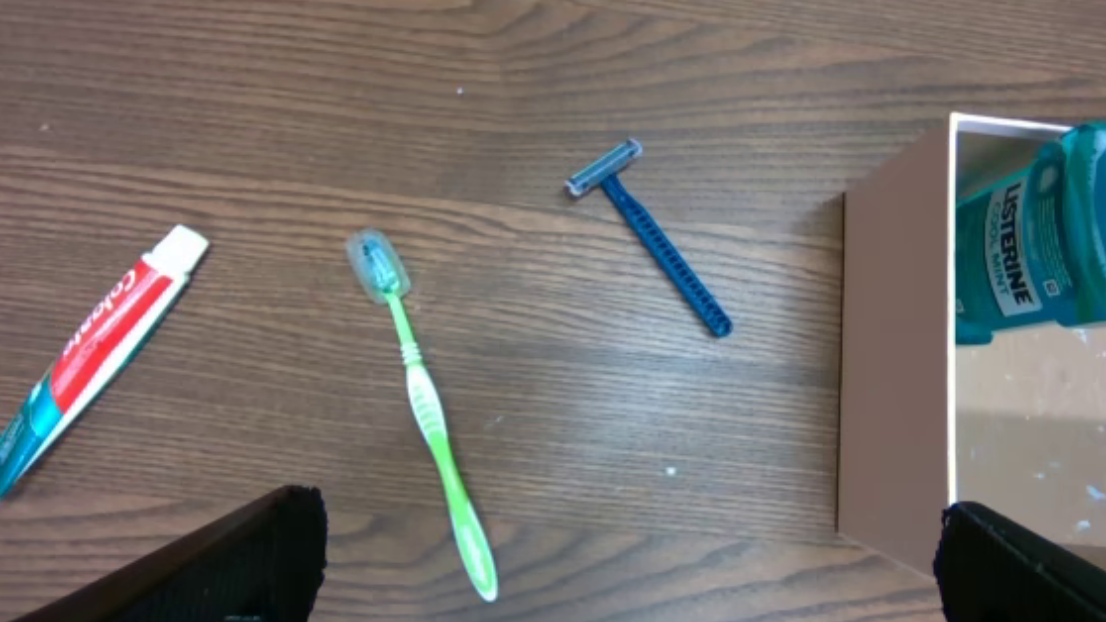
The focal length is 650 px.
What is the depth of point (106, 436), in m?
0.303
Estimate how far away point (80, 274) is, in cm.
31.4
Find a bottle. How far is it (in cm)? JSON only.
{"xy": [1077, 232], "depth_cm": 22.6}
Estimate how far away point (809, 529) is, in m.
0.328
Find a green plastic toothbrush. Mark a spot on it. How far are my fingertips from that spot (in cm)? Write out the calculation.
Where the fingertips would meet: at (621, 524), depth ≈ 9.5 cm
Green plastic toothbrush: at (373, 256), depth ≈ 30.7 cm
Forward = object depth - fingertip depth = 30.7 - 9.5 = 21.2 cm
Right of the fingertips ≈ -12.1 cm
Down from the fingertips ≈ -5.3 cm
Distance = √(forward² + right² + down²) = √(21.2² + (-12.1)² + (-5.3)²) = 25.0 cm
